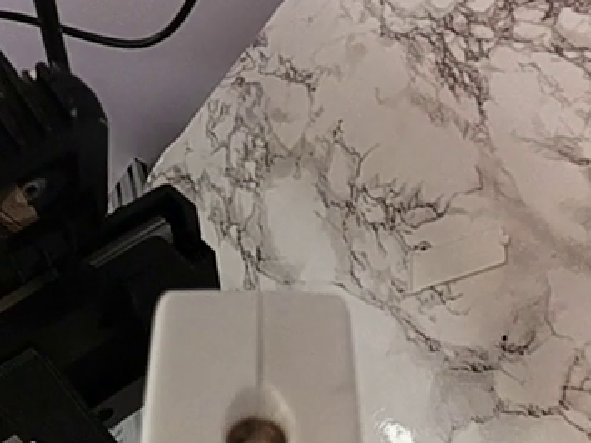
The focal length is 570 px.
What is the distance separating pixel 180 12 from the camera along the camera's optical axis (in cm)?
64.3

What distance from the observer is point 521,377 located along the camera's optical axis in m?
0.254

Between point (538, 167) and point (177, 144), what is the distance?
467mm

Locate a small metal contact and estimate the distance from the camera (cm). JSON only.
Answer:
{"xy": [255, 442], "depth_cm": 6.9}

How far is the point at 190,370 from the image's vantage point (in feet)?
0.232

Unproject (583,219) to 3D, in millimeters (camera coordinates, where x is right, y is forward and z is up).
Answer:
(144, 264, 1)

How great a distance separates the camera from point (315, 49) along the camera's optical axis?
1.723 ft

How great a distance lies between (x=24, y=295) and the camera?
0.148 metres

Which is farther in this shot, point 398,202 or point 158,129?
point 158,129

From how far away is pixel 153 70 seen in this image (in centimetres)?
67.4

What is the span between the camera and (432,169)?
14.02 inches

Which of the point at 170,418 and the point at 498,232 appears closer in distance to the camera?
the point at 170,418

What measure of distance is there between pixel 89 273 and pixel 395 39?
35.5 centimetres

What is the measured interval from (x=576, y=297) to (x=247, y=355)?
0.745 ft

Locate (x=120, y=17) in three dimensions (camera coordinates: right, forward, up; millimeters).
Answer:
(-203, 627, 242)

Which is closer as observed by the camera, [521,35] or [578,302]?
[578,302]

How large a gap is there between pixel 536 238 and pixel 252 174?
0.287 metres

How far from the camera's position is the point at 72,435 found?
0.430 feet
